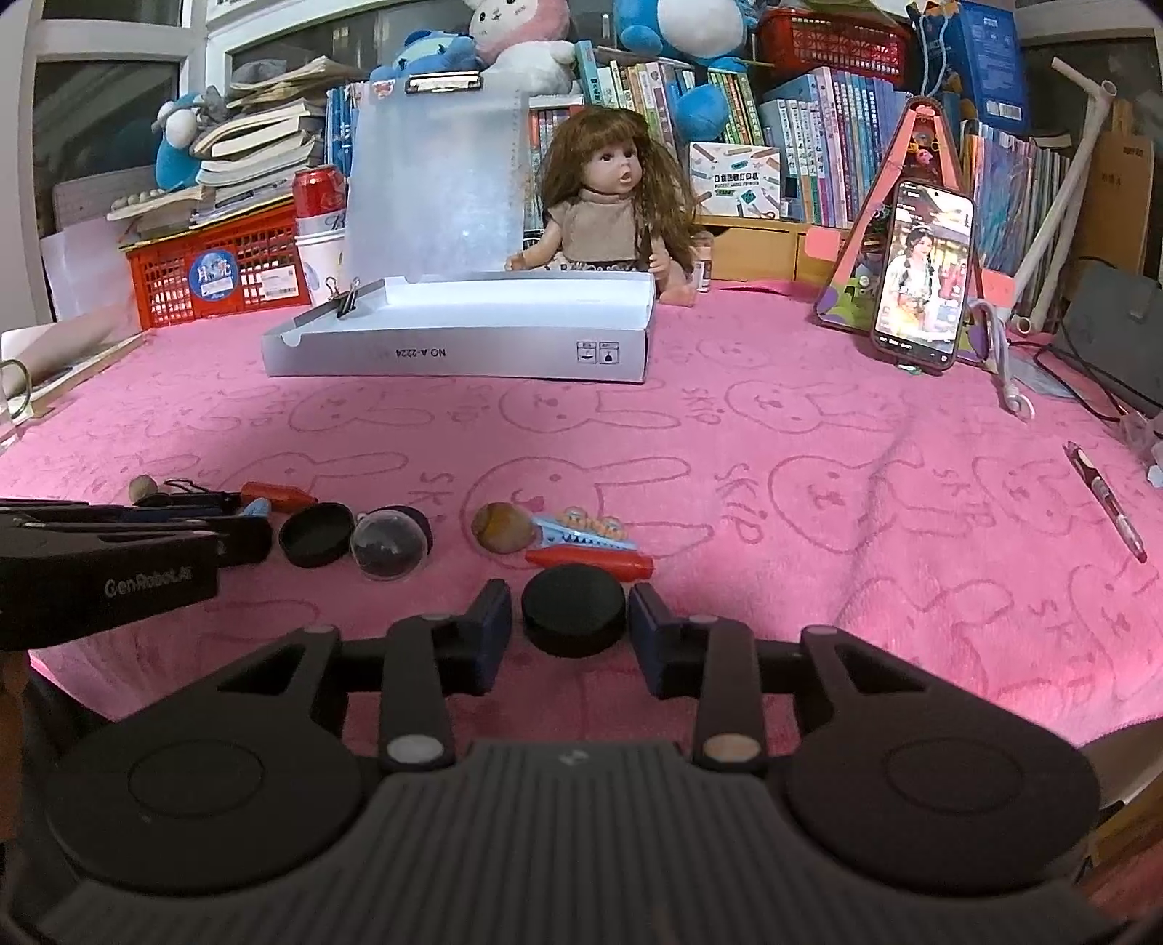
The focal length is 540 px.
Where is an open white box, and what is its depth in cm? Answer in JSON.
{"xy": [459, 350], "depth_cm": 35.1}
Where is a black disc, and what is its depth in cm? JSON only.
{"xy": [575, 611], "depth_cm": 14.9}
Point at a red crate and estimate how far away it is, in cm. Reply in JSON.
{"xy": [219, 277], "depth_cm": 64.2}
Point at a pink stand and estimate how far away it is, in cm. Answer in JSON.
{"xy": [874, 199], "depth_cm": 40.2}
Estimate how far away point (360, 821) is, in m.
0.042
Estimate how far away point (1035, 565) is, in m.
0.174
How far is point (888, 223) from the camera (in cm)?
40.9
